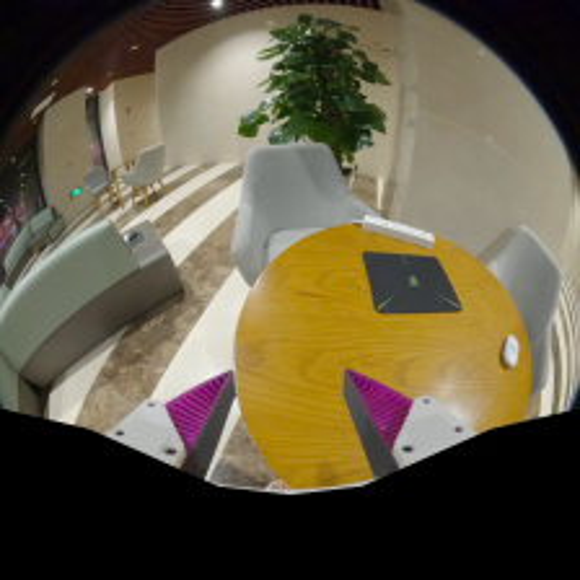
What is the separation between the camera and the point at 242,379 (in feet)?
1.152

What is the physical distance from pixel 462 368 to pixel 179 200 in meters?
3.383

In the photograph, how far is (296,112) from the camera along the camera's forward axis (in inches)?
42.11

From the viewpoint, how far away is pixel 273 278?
0.515 meters

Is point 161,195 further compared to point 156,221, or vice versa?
point 161,195

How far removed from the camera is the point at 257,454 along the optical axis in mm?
819

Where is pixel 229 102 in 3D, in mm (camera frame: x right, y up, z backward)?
(-1105, 3378, -2896)

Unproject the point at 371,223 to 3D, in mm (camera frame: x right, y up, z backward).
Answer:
(245, 197, -635)

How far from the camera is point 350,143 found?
1.155 m

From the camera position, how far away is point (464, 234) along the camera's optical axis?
90.9 cm

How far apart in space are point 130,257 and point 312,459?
125.6 cm

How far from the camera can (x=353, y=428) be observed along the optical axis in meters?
0.287

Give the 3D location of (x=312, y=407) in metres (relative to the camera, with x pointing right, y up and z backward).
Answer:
(0.034, -0.184, -0.317)

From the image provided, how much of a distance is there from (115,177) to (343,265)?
4.052 m

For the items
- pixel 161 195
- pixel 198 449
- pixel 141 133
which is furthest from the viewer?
pixel 141 133

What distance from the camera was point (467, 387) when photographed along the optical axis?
302 millimetres

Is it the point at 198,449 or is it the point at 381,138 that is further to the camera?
the point at 381,138

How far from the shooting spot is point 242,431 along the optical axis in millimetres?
899

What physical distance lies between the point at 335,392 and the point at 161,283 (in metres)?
1.352

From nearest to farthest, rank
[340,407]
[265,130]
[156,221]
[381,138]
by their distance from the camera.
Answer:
[340,407]
[156,221]
[381,138]
[265,130]

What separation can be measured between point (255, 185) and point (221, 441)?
1.274 metres

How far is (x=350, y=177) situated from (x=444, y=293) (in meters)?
1.600
